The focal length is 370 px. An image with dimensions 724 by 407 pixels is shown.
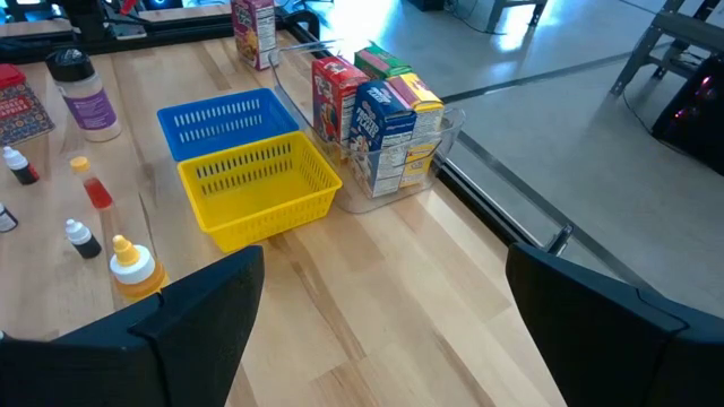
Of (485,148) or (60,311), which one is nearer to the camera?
(60,311)

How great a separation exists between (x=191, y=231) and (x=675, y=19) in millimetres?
2850

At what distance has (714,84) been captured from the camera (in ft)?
6.472

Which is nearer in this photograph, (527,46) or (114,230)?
(114,230)

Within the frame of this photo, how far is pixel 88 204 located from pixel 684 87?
2.834 m

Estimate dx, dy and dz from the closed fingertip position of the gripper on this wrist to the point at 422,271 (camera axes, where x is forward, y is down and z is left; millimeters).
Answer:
(295, 57, -59)

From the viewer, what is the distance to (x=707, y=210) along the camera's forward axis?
5.992 ft

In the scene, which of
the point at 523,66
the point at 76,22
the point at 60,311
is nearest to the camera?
the point at 60,311

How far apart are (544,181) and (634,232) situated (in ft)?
1.471

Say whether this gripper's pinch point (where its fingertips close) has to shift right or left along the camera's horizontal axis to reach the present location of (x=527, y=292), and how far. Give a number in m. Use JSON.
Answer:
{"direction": "right", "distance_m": 0.034}

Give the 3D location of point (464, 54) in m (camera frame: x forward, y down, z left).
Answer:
(2.871, -1.162, -0.827)

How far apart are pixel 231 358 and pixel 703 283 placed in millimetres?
2063

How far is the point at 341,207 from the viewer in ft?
1.506

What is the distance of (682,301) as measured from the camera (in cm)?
144.1

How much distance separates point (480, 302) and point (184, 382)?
0.361 meters

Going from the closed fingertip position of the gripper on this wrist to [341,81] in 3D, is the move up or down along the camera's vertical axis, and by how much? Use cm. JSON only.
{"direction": "up", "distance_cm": 15.8}

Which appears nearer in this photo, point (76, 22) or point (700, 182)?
point (76, 22)

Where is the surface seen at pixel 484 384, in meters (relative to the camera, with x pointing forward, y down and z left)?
(0.326, 0.162, -0.112)

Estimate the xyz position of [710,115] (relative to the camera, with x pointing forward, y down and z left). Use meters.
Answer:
(2.014, -0.482, -1.946)

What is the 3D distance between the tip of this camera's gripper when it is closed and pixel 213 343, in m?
0.053

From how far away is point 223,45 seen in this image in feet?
2.399

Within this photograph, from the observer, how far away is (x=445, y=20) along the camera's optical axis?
337.6cm

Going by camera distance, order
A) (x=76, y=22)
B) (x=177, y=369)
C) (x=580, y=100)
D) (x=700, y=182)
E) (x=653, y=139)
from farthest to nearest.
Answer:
(x=580, y=100) > (x=653, y=139) > (x=700, y=182) > (x=76, y=22) > (x=177, y=369)

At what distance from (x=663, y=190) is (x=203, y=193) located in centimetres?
231.7

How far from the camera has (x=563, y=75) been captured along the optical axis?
108.91 inches

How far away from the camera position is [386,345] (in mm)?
344

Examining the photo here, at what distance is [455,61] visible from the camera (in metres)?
2.778
